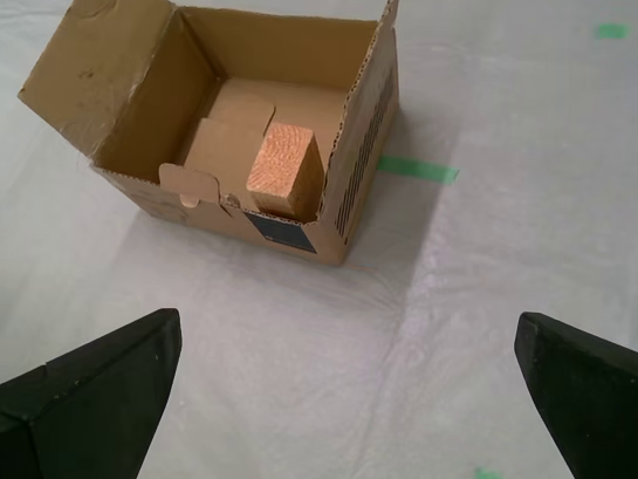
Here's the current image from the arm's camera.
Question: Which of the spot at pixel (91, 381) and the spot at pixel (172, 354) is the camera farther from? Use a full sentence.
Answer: Out of the spot at pixel (91, 381) and the spot at pixel (172, 354), the one further from the camera is the spot at pixel (172, 354).

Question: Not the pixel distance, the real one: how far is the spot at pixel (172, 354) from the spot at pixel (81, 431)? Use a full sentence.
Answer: The real-world distance between the spot at pixel (172, 354) and the spot at pixel (81, 431) is approximately 3.4 centimetres.

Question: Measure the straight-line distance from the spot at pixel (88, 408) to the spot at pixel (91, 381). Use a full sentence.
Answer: A straight line from the spot at pixel (88, 408) to the spot at pixel (91, 381) would be 0.4 centimetres long.

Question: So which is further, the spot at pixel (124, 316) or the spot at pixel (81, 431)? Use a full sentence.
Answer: Depth comparison of the spot at pixel (124, 316) and the spot at pixel (81, 431): the farther is the spot at pixel (124, 316).

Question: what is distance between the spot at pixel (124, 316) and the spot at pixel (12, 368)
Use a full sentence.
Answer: Going straight from the spot at pixel (124, 316) to the spot at pixel (12, 368) covers 12.3 centimetres.

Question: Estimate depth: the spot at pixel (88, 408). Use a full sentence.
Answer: From the lens, the spot at pixel (88, 408) is about 6.9 centimetres away.

